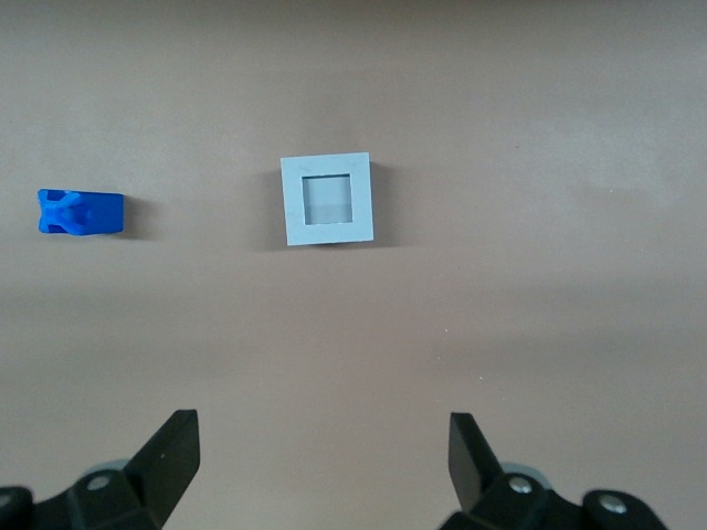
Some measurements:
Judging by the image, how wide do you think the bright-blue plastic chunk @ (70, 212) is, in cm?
4.7cm
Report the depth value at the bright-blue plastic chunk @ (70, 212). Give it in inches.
17.1in
